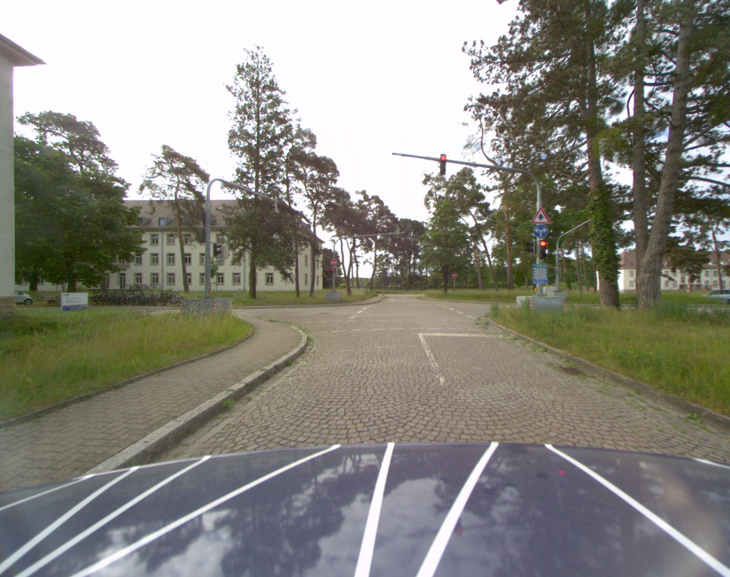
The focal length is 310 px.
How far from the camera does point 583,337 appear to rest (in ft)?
25.1

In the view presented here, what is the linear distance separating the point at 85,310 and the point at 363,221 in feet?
76.3

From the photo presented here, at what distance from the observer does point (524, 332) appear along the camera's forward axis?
9.30 metres

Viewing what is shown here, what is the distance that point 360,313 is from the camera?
1908cm

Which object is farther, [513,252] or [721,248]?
[721,248]

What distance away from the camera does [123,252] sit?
30709mm

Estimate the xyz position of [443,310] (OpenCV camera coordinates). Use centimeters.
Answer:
(556, 152, 2076)

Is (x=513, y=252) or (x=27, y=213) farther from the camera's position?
(x=513, y=252)

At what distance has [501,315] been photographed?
11689 mm

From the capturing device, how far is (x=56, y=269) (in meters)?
27.0

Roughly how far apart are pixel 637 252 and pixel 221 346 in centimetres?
1579

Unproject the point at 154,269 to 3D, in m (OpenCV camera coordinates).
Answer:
(-36.80, -3.26, 58.00)

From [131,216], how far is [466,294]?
3523 centimetres

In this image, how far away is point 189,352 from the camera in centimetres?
721

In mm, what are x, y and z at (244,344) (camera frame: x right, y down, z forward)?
(-3248, 1542, 8745)

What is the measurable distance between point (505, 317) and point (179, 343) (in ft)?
36.8

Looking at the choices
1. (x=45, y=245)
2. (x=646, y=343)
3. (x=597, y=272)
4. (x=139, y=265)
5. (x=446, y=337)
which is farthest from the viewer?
(x=139, y=265)

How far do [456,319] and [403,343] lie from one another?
6992 millimetres

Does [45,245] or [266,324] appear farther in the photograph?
[45,245]

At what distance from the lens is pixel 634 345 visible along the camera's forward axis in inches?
250

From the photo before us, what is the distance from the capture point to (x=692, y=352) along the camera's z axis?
566 cm

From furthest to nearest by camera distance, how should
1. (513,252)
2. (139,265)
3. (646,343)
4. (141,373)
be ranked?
(139,265), (513,252), (646,343), (141,373)

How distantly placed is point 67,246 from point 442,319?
96.7 feet
